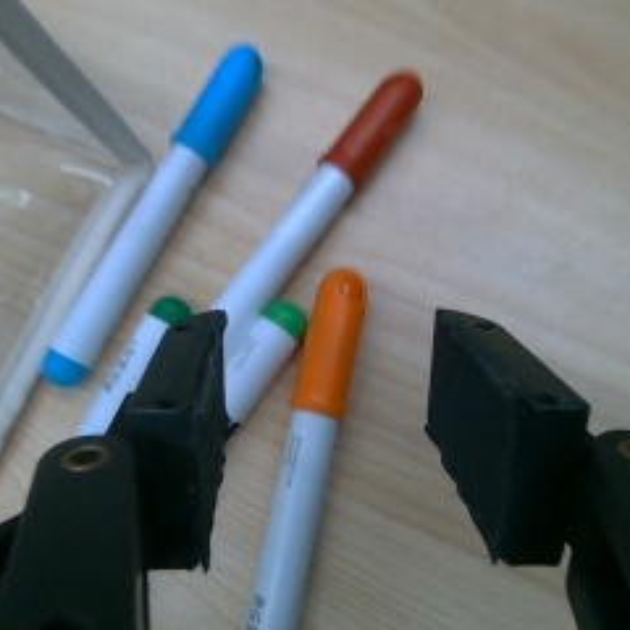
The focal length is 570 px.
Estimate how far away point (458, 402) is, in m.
0.092
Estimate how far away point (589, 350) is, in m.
0.183
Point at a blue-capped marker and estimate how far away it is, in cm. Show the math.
Location: (158, 216)
Endpoints: (56, 384), (254, 50)
Span in pixels = √((254 - 56)² + (384 - 50)²) = 388 px
Physical span ≈ 13.3 cm
Distance from the camera = focal length · physical span / span in pixels = 570 · 13.3 / 388 = 19.5 cm
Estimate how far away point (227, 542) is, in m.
0.177
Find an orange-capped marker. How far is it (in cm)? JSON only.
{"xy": [321, 381], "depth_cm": 17.4}
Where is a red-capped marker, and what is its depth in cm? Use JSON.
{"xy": [316, 198], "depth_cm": 19.0}
